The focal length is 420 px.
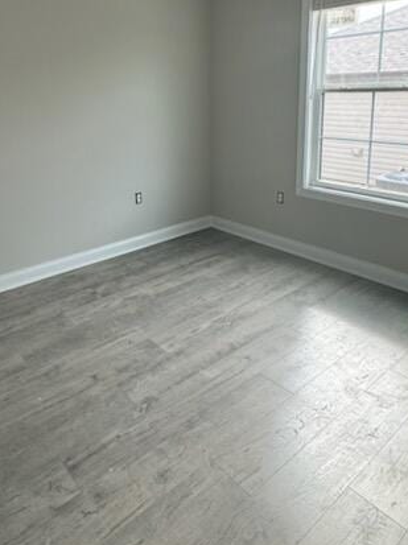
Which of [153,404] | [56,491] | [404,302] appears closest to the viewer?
[56,491]

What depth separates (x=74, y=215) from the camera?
129 inches

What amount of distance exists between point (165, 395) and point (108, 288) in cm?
119

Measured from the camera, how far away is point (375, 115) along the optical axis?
2.96 m

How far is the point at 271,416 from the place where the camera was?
6.81 feet

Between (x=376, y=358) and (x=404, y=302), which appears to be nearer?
(x=376, y=358)

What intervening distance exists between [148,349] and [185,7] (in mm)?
2958

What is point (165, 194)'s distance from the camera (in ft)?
12.8

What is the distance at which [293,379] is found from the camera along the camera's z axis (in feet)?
7.56

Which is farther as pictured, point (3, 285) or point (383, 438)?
point (3, 285)

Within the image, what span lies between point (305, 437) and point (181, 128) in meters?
2.79

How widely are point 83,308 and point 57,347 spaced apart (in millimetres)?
444

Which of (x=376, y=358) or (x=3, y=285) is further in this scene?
(x=3, y=285)

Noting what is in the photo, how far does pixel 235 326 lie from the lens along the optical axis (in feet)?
8.87

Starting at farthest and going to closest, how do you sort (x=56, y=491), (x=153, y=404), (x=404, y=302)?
(x=404, y=302) > (x=153, y=404) > (x=56, y=491)

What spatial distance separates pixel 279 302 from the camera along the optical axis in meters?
2.98

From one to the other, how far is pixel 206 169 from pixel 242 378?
2.46 metres

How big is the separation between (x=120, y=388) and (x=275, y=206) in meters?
2.23

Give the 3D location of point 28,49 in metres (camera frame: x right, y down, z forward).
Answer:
(-1.25, -1.58, 2.58)

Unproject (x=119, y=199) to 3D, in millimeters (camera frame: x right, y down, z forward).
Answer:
(-754, -657, 3548)

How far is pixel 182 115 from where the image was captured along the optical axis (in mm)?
3743

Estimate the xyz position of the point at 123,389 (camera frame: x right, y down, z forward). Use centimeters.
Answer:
(-41, 54, 219)

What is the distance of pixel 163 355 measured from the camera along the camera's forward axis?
2.44m
